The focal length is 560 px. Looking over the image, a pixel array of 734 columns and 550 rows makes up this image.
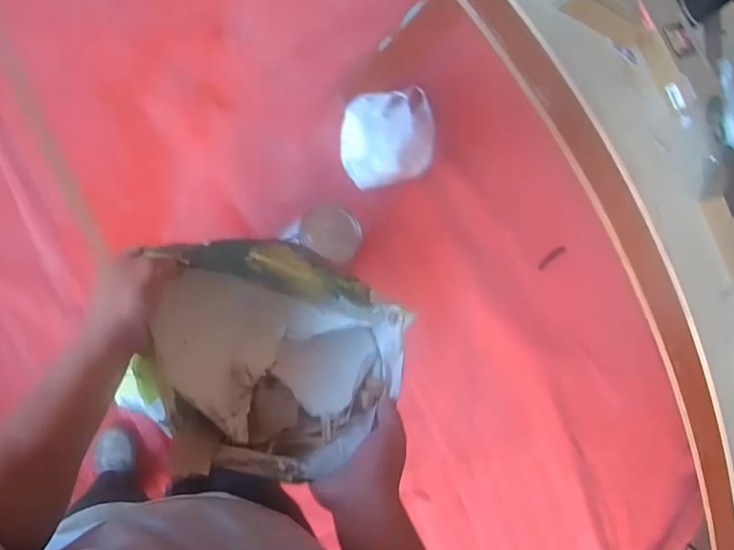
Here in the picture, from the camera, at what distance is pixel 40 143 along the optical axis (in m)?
1.209

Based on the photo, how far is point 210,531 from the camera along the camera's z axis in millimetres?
374

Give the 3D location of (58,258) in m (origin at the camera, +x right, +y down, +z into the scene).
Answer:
(-0.743, -0.034, 1.195)

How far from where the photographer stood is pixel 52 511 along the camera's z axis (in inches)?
14.22

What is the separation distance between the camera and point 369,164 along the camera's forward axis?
4.926ft

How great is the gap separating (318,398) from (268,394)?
5.4 centimetres

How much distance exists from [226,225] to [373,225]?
40.4 cm

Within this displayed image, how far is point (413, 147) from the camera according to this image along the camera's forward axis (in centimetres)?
153.7

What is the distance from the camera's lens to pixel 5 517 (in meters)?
0.321

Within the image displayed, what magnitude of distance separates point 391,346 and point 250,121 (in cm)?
101.9

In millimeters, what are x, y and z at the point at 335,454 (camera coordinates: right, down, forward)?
(-24, 179, 540)

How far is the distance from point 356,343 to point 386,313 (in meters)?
0.060

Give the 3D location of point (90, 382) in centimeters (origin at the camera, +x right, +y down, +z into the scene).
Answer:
(-22.3, 9.4, 41.1)

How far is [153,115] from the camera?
134.5cm

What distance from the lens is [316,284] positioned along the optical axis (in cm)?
56.5

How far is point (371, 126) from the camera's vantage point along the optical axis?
1459 mm

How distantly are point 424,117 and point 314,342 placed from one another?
110.8 cm
